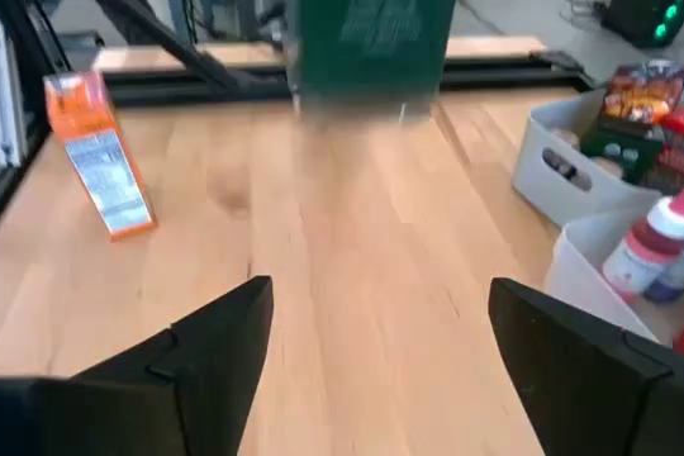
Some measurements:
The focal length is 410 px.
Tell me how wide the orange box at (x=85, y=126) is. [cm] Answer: 3.9
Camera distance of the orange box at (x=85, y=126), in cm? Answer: 29.8
